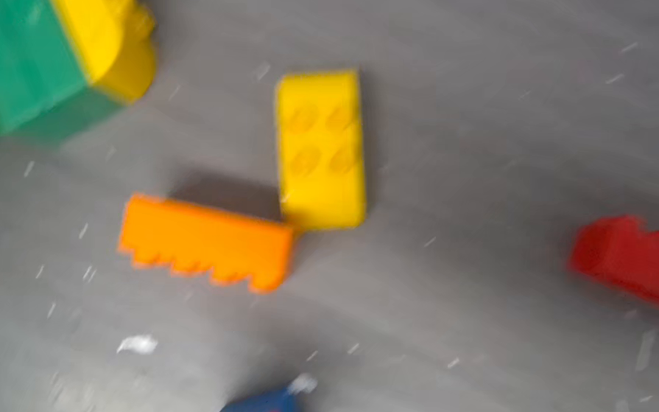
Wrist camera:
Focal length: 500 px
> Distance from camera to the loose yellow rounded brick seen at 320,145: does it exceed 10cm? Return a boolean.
True
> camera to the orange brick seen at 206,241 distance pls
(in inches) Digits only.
7
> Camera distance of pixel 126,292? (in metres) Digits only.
0.22
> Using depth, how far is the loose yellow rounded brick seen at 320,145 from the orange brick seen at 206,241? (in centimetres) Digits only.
6
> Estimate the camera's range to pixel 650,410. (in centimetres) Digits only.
20
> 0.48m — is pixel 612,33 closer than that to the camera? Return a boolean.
True
